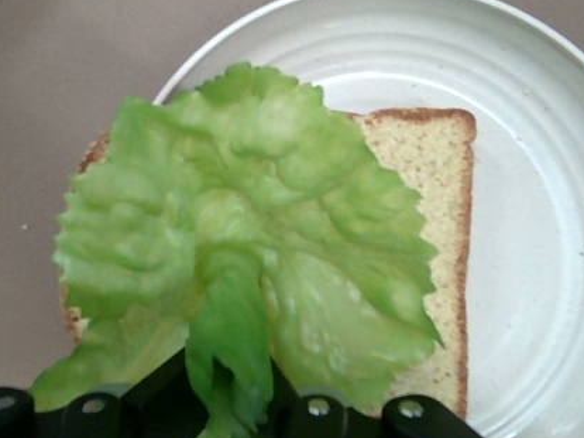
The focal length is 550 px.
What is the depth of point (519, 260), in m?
0.20
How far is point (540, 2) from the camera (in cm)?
22.4
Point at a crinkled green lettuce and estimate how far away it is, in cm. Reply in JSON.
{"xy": [239, 233], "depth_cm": 15.2}
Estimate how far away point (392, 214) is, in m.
0.16
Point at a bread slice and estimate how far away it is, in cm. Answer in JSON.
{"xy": [423, 143], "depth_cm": 19.5}
